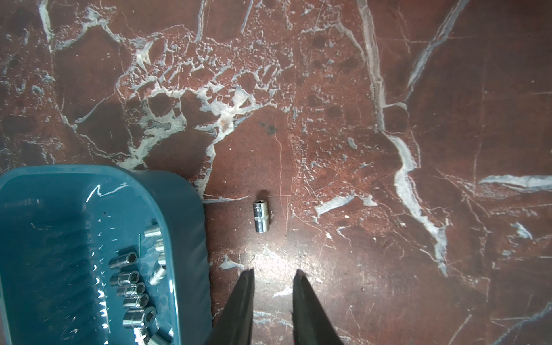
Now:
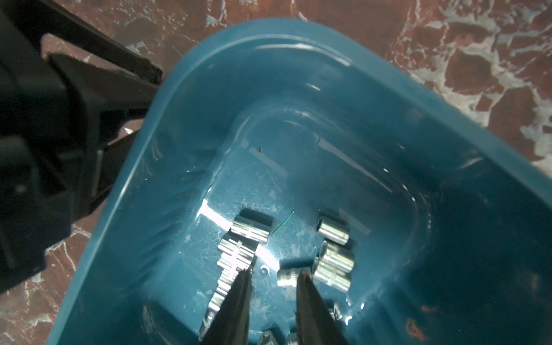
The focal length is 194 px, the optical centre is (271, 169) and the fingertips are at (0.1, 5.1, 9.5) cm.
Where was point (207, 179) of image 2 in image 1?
[87, 249]
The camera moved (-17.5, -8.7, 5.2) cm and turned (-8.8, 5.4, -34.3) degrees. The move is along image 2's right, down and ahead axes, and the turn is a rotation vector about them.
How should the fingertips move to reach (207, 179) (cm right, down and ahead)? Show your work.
In image 1: (87, 249)
Lens distortion: small
With the camera's turn undone = (87, 249) rotated by (8.8, -5.4, 34.3) degrees = (45, 92)
Shift in x = 45 - 207 = -162 px
Pixels from centre = 45 - 271 = -226 px
Depth = (focal length × move right - pixels from centre × move ahead) / shift = (194 × (-17.5) - (-226) × 5.2) / (-162) = (-3395 - (-1175.2)) / (-162) = -2219.8 / (-162) = 13.7 cm
Right of the camera = (x - centre x) × depth / focal length = (207 - 271) × 13.7 / 194 = -4.5 cm
Down from the camera = (y - centre y) × depth / focal length = (179 - 169) × 13.7 / 194 = 0.7 cm
Offset = (right, down, depth) - fingertips = (-4.5, 0.7, 13.7) - (0.1, 5.1, 9.5) = (-4.6, -4.4, 4.2) cm
Would the fingertips close on that exact spot? no
